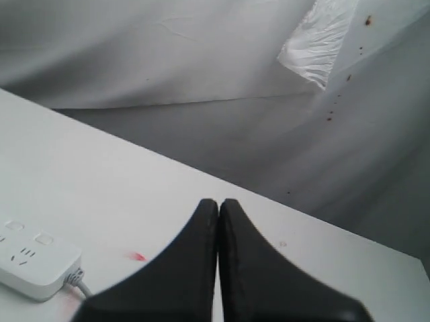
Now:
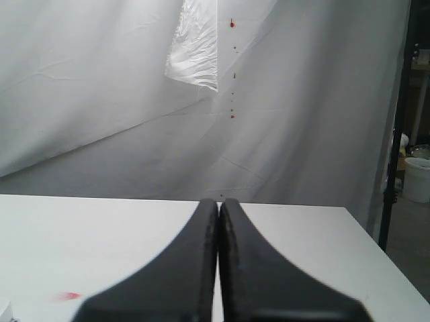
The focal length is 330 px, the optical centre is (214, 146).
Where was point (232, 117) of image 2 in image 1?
[329, 119]
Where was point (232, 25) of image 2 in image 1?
[367, 23]
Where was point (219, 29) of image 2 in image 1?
[351, 25]
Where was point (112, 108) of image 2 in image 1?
[214, 76]
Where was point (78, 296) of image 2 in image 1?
[144, 259]
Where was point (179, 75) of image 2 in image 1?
[291, 63]
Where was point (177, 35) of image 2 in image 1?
[304, 21]
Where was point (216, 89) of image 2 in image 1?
[324, 87]
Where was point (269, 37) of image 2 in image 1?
[404, 47]
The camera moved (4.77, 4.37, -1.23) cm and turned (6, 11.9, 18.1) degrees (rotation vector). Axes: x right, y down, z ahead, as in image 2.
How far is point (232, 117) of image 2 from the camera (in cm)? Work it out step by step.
Same point in image 1: (329, 119)
Lens distortion: small
Corrected for the turn = (329, 119) rotated by (-6, -11.9, -18.1) degrees = (249, 131)
Parallax in x = 249 − 232 = 17 px
Pixels from centre = 249 − 214 = 35 px
Depth = (focal length × move right − pixels from centre × move ahead) ÷ parallax = (330 × 4.77 − 35 × (-1.23)) ÷ 17 = (1574.1 − (-43.05)) ÷ 17 = 1617.15 ÷ 17 = 95.1 cm
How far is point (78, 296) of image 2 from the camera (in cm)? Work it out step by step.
Same point in image 1: (144, 259)
Lens distortion: small
Corrected for the turn = (144, 259) rotated by (-6, -11.9, -18.1) degrees = (114, 336)
Parallax in y = 336 − 296 = 40 px
Pixels from centre = 336 − 146 = 190 px
Depth = (focal length × move down − pixels from centre × move ahead) ÷ parallax = (330 × 4.37 − 190 × (-1.23)) ÷ 40 = (1442.1 − (-233.7)) ÷ 40 = 1675.8 ÷ 40 = 41.9 cm
